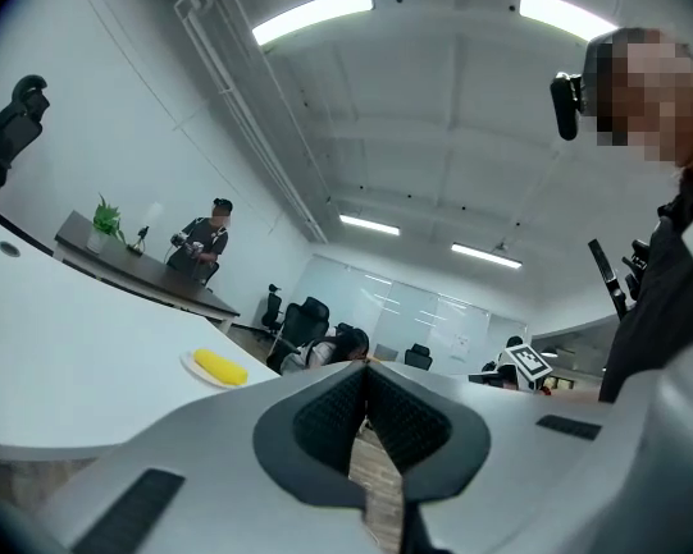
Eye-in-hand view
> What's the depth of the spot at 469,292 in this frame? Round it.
3.60 metres.
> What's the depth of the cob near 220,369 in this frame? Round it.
0.44 metres.
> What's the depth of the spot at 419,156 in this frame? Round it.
2.69 metres.
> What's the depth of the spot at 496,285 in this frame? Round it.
3.45 metres.
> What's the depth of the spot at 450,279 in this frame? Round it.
3.83 metres.
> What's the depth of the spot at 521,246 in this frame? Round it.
2.99 metres.
